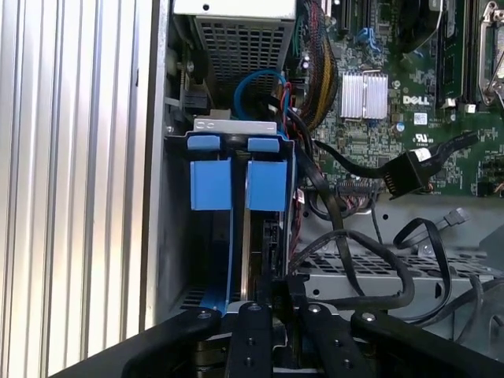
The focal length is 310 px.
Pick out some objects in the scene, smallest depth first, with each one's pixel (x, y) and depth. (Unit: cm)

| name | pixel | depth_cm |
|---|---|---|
| black cable connector | [404, 175] | 11.6 |
| black cable | [432, 165] | 12.7 |
| silver heat sink | [240, 38] | 17.8 |
| black cable | [476, 285] | 18.1 |
| black cable | [309, 168] | 19.8 |
| black cable | [468, 296] | 20.3 |
| blue cable | [238, 94] | 22.8 |
| black cable | [434, 236] | 23.6 |
| silver heat sink | [363, 95] | 29.4 |
| green motherboard | [416, 119] | 30.2 |
| black cable | [313, 197] | 30.4 |

